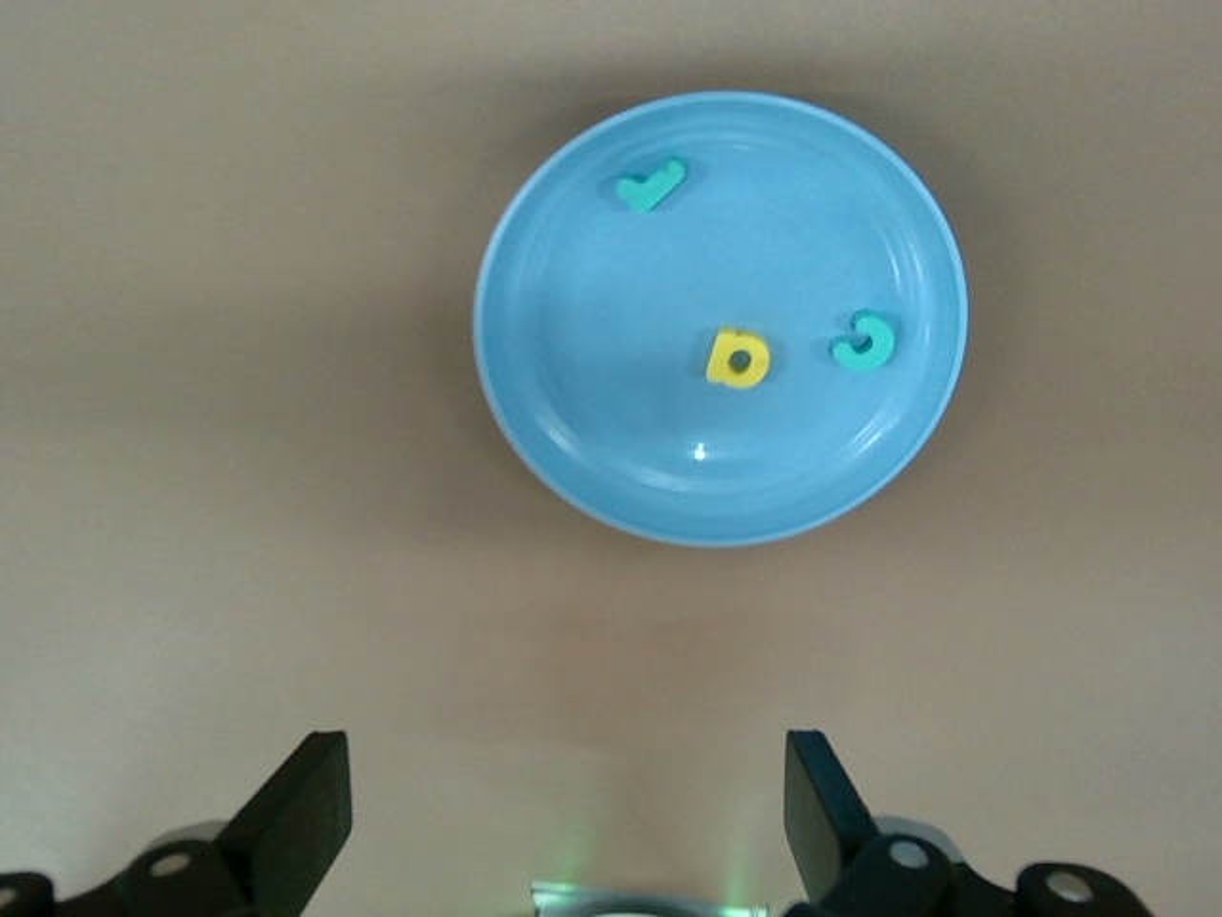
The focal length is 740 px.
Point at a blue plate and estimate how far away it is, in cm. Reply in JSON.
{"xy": [787, 228], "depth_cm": 28.8}
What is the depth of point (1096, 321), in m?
0.30
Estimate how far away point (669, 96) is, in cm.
27.0
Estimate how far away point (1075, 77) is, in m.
0.25
